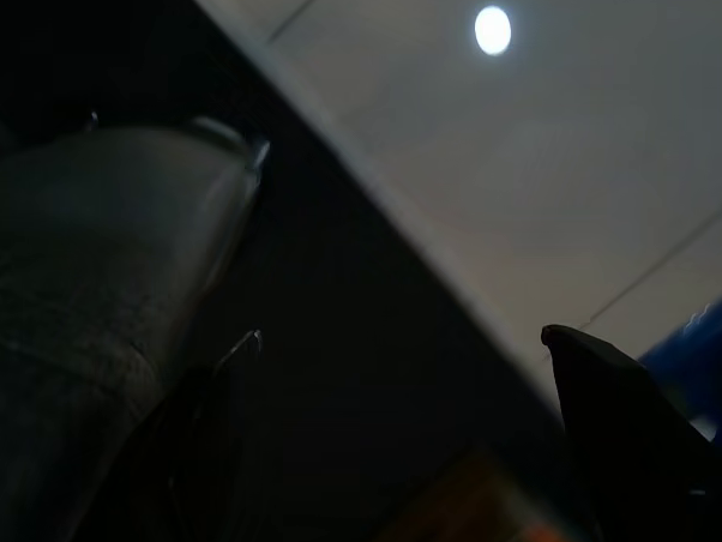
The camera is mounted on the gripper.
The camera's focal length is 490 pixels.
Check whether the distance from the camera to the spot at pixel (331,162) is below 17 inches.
no
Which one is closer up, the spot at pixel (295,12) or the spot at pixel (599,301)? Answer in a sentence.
Of the spot at pixel (295,12) and the spot at pixel (599,301), the camera is closer to the spot at pixel (295,12).
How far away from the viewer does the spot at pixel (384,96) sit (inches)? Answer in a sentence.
The z-distance from the camera to the spot at pixel (384,96) is 22.7 inches.
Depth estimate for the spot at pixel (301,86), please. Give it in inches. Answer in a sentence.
Measured from the camera, the spot at pixel (301,86) is 22.5 inches away.
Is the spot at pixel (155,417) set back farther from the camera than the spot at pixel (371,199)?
no
